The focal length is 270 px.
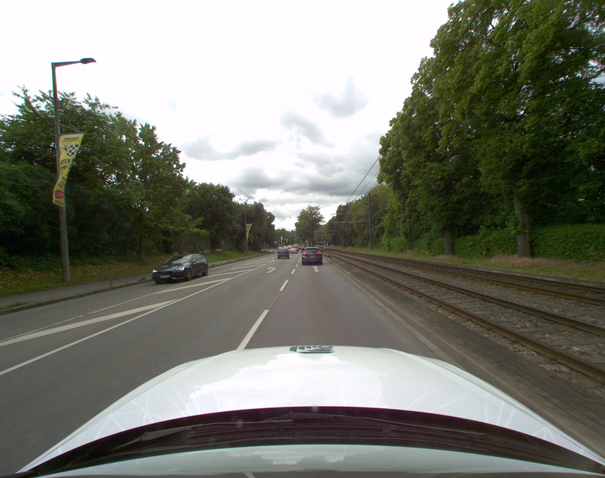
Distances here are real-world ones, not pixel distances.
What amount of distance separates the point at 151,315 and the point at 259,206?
180 ft

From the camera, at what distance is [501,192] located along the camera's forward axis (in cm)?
1705

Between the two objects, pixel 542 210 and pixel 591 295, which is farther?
pixel 542 210

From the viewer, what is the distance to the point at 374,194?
171ft

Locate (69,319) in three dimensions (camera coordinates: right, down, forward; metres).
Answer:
(-5.76, 1.97, 6.69)

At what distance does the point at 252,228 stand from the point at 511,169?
51383mm

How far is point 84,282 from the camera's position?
14255 millimetres

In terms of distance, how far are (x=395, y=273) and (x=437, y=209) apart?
890cm

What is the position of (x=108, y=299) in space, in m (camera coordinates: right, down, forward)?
(-6.98, 2.16, 9.71)

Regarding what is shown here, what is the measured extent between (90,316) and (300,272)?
10665 mm

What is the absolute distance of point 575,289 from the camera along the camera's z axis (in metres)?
8.17

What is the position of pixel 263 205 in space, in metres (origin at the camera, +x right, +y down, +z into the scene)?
(-8.68, -7.42, 60.14)

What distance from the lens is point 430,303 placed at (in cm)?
722

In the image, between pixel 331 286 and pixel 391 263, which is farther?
pixel 391 263

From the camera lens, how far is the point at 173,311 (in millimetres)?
6752

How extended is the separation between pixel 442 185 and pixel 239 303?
19.1m

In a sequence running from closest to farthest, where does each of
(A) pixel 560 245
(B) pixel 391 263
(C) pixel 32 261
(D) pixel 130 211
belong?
(A) pixel 560 245, (C) pixel 32 261, (D) pixel 130 211, (B) pixel 391 263

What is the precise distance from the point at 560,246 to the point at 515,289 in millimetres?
6758

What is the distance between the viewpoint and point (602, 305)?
6130 millimetres

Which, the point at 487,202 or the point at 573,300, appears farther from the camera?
the point at 487,202

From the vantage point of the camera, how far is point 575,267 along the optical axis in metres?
9.99

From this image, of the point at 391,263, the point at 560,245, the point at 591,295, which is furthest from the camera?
the point at 391,263

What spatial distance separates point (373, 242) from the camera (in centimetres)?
5442
